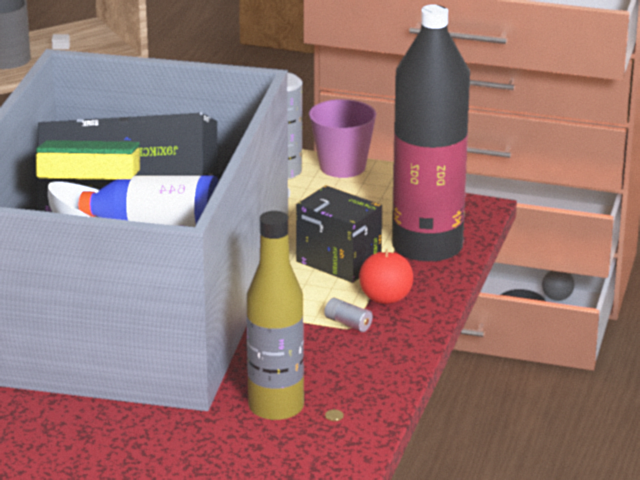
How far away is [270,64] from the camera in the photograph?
15.729 ft

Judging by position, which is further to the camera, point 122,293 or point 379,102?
point 379,102

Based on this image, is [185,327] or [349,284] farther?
[349,284]

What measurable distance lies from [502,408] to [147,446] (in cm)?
151.6

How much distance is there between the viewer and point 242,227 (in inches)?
88.85

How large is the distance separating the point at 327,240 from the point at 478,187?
5.170 feet

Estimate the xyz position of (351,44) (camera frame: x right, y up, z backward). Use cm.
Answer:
(5.5, 34.2, -355.2)

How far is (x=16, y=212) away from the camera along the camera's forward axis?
2.110 m

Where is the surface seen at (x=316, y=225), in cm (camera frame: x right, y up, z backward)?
(-0.4, 1.7, -240.9)

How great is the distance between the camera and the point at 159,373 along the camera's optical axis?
7.122ft

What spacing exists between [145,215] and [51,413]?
24.8 centimetres

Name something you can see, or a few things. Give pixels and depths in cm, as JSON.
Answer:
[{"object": "bottle", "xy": [275, 326], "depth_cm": 211.3}, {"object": "cup", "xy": [342, 136], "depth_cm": 260.1}]

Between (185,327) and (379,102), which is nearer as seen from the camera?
(185,327)

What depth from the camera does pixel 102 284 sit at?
83.82 inches

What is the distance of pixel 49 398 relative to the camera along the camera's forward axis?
2.206 m

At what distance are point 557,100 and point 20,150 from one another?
1.464 m

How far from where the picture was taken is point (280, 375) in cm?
214.4

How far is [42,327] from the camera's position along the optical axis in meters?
2.172
